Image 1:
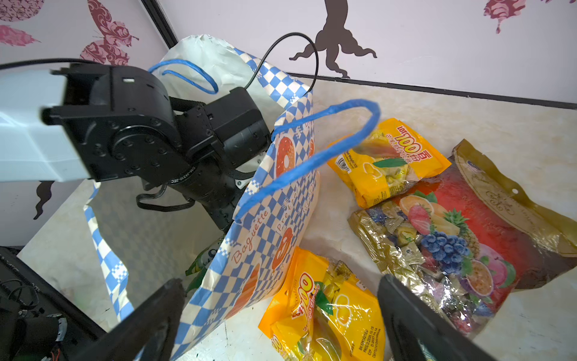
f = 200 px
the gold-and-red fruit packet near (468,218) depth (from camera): 30.5 centimetres
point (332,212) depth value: 40.2 centimetres
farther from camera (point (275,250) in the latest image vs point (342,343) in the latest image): point (342,343) in the latest image
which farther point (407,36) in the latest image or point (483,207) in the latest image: point (407,36) in the latest image
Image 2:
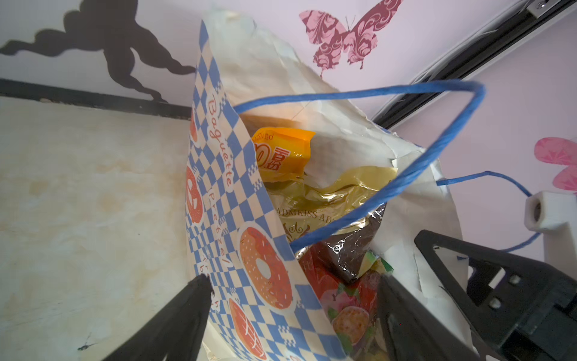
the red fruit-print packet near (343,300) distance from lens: 19.2 centimetres
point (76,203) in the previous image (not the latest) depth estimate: 52.6 centimetres
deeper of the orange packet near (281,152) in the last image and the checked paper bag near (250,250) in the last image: the orange packet
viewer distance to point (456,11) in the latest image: 35.3 centimetres
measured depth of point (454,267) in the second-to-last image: 28.3 centimetres
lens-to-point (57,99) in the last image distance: 29.8 centimetres
